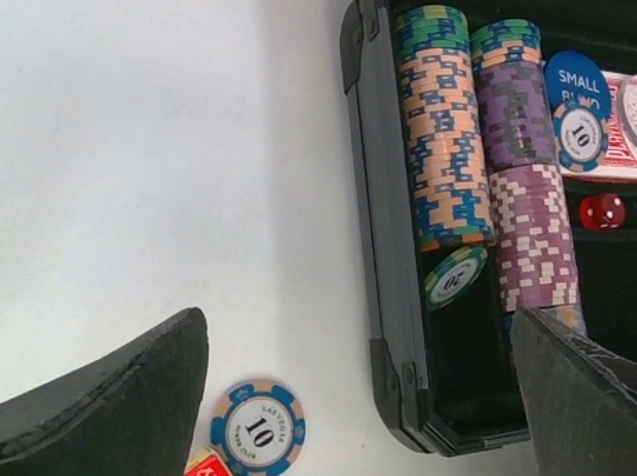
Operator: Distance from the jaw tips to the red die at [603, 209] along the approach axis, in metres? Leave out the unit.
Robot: 0.142
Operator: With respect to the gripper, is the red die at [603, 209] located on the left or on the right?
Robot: right
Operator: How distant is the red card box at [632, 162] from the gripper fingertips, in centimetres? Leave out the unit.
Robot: 25.3
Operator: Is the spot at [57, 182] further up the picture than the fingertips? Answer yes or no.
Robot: Yes.
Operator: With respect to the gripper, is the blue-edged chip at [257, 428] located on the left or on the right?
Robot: left
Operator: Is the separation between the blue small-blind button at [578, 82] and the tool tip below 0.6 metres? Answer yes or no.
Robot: Yes.
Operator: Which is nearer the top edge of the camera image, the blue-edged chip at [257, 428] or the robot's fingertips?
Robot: The robot's fingertips.
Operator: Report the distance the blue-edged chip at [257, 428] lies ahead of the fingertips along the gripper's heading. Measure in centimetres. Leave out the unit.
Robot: 1.9
